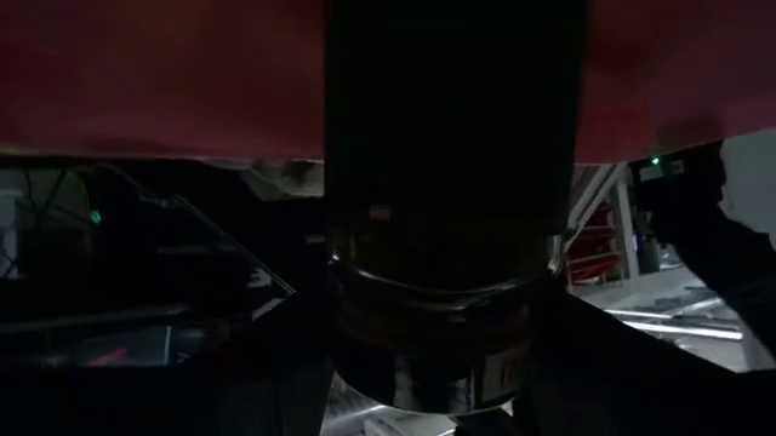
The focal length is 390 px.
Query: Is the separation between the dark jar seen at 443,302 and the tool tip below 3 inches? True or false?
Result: true
